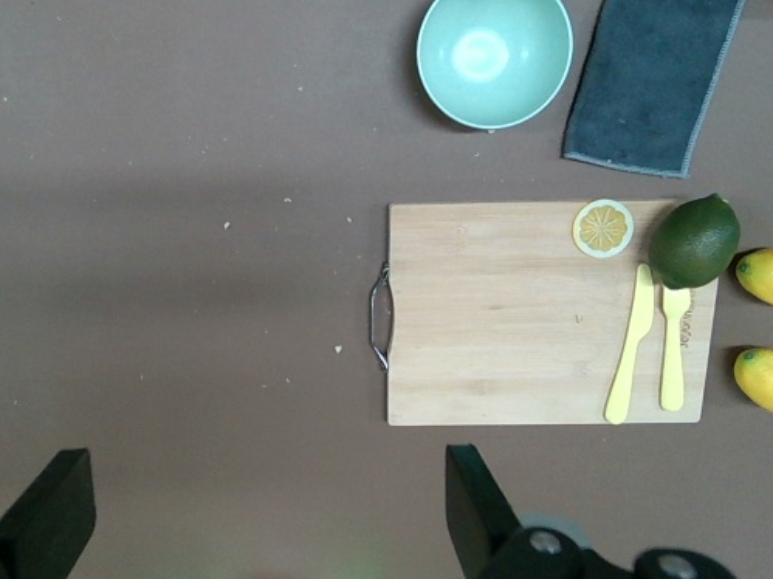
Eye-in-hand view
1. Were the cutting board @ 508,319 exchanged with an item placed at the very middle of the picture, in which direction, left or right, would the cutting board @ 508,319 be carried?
left
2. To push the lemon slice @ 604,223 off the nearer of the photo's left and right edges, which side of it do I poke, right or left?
left
